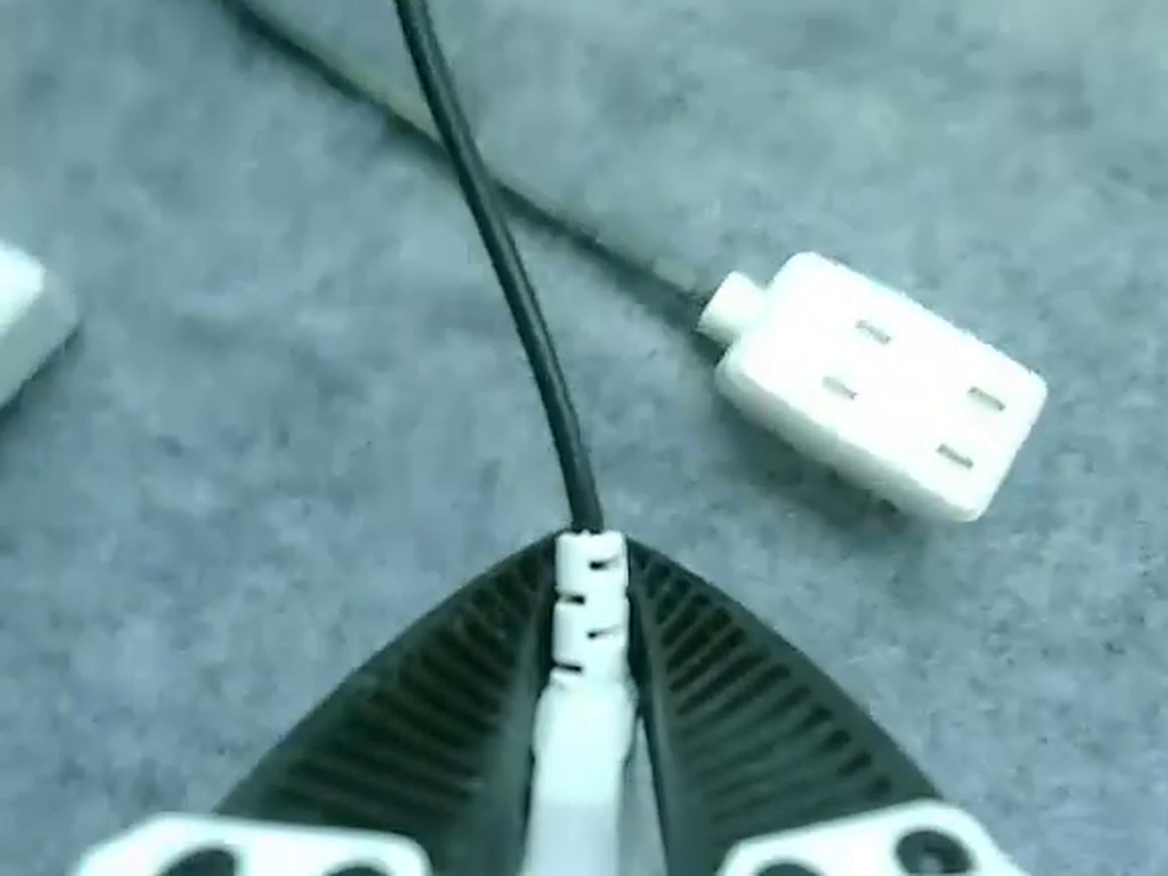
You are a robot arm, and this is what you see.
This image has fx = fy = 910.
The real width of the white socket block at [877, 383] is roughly 3.2cm.
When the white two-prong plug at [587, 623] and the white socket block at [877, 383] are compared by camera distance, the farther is the white socket block.
